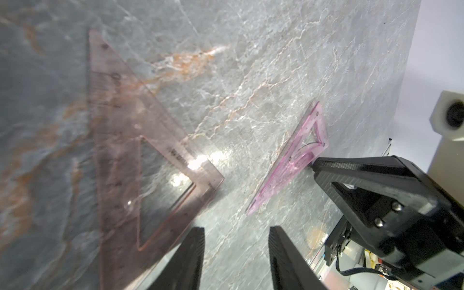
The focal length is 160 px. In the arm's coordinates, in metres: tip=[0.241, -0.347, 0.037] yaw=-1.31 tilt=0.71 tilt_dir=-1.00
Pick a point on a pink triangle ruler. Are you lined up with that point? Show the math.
Pink triangle ruler: at (297, 156)
Going straight down, the gripper lands at: (215, 217)
Error right in the picture ≈ 0.092 m
Error up in the picture ≈ 0.020 m
Picture right, in the arm's axes = (cos(yaw), sin(yaw)) = (cos(-1.31), sin(-1.31)) = (0.258, -0.966)
Picture up, in the arm's axes = (-sin(yaw), cos(yaw)) = (0.966, 0.258)
Move = error right × picture right + error up × picture up = 0.092 × (0.258, -0.966) + 0.020 × (0.966, 0.258) = (0.043, -0.084) m
Goal = tip + move = (0.241, -0.347) + (0.043, -0.084) = (0.284, -0.431) m
Distance to move = √(0.043² + (-0.084)²) = 0.094 m
Lined up (within 0.02 m)? 0.094 ≥ 0.02, so no
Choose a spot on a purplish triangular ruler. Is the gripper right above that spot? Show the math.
Purplish triangular ruler: at (131, 121)
Going straight down, the gripper lands at: (215, 217)
Error right in the picture ≈ -0.040 m
Error up in the picture ≈ 0.063 m
Picture right, in the arm's axes = (cos(yaw), sin(yaw)) = (cos(-1.31), sin(-1.31)) = (0.258, -0.966)
Picture up, in the arm's axes = (-sin(yaw), cos(yaw)) = (0.966, 0.258)
Move = error right × picture right + error up × picture up = -0.040 × (0.258, -0.966) + 0.063 × (0.966, 0.258) = (0.051, 0.055) m
Goal = tip + move = (0.241, -0.347) + (0.051, 0.055) = (0.292, -0.292) m
Distance to move = √(0.051² + 0.055²) = 0.075 m
Lined up (within 0.02 m)? 0.075 ≥ 0.02, so no
